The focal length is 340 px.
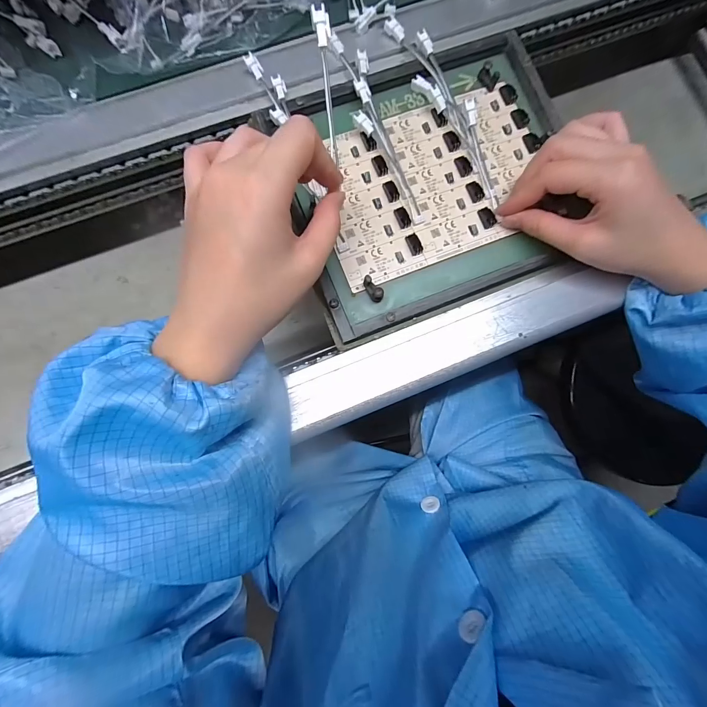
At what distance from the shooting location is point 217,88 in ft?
0.906

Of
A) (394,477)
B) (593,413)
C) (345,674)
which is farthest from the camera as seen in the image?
(593,413)

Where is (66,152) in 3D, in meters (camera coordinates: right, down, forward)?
(-0.222, -0.156, 0.262)

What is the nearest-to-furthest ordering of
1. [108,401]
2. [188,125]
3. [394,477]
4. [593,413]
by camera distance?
[108,401]
[188,125]
[394,477]
[593,413]

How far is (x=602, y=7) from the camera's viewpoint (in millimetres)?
308

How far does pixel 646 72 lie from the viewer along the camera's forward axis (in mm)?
402

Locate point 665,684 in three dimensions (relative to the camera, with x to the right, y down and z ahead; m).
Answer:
(0.149, 0.157, 0.161)

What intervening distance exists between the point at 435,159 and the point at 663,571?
1.058 ft

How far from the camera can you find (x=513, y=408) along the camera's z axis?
449 mm

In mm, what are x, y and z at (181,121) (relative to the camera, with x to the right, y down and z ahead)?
(-138, -186, 271)

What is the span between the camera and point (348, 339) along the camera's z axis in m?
0.254

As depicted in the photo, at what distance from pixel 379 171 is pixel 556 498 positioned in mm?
315

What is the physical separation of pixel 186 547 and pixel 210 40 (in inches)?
14.84

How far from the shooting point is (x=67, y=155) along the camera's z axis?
262 mm

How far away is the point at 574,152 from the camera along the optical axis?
0.732 feet

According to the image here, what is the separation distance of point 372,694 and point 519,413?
34.5 centimetres

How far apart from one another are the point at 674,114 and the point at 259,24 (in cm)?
47.5

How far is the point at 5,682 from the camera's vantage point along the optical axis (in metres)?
0.162

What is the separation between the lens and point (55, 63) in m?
0.271

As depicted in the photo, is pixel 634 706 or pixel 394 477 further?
pixel 394 477

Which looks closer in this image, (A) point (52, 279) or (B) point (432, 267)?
(B) point (432, 267)

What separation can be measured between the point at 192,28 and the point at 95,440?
32.0cm

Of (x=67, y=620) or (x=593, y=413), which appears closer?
(x=67, y=620)
